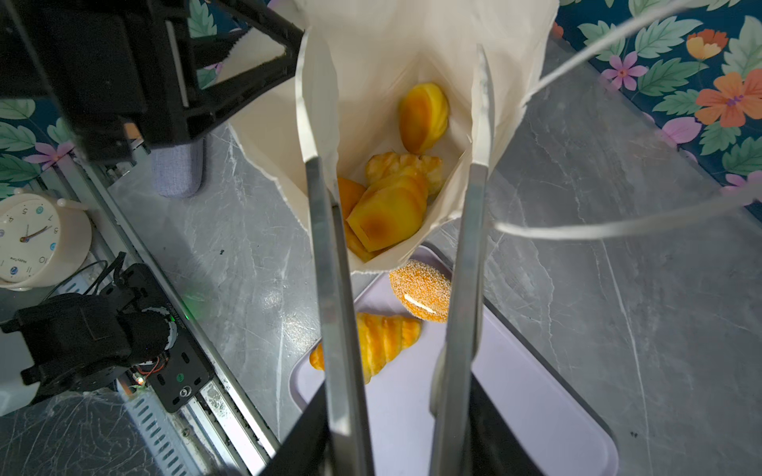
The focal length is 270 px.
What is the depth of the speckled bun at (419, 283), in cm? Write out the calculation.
True size ≈ 6.4 cm
Edge pixels: (415, 315), (423, 263)
Apparent size = √((423 - 415)² + (315 - 263)²) = 53 px
Distance = focal length × true size / apparent size = 270 × 6.4 / 53 = 32.6 cm
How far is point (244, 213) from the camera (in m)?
0.414
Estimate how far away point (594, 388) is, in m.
0.365
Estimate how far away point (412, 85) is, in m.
0.328
